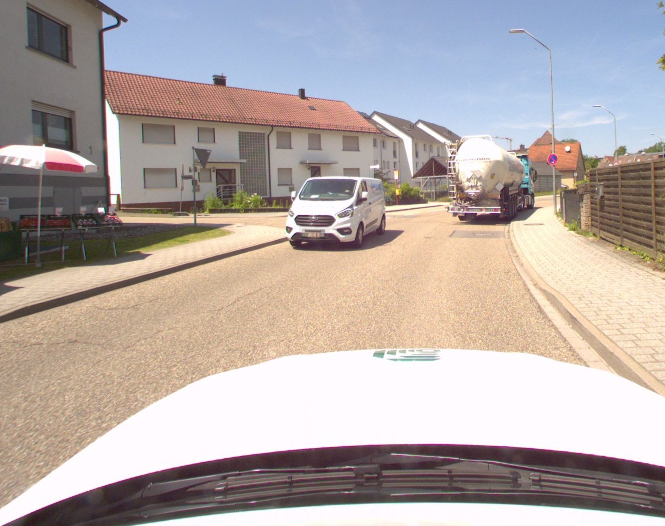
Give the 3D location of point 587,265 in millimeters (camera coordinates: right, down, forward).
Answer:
(4630, 93, 7029)

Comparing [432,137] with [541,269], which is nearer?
[541,269]

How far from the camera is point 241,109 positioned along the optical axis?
99.7ft

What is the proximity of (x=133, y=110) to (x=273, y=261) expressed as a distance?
70.6 feet

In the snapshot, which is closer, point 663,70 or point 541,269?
point 663,70

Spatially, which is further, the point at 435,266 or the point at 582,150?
the point at 582,150

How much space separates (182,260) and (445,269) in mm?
5270

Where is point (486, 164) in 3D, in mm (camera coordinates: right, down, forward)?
(6446, -3994, 16223)

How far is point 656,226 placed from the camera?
622cm

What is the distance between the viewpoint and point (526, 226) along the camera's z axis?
14488 millimetres

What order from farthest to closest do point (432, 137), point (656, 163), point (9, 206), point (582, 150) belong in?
1. point (582, 150)
2. point (432, 137)
3. point (9, 206)
4. point (656, 163)

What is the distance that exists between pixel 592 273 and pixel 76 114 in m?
15.9

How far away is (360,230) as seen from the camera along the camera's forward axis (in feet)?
37.7

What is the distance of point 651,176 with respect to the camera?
653 centimetres

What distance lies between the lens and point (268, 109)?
31.8 meters

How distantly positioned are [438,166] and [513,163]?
2692 centimetres

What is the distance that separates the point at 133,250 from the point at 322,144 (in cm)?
2453

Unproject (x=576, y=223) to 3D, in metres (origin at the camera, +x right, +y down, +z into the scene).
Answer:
(7.90, -1.16, 12.39)

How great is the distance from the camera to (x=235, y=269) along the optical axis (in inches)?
339

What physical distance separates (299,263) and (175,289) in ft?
8.73

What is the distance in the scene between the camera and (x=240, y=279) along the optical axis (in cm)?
771

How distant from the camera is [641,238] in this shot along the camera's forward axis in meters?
7.29

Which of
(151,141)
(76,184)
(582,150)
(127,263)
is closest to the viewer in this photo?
(127,263)
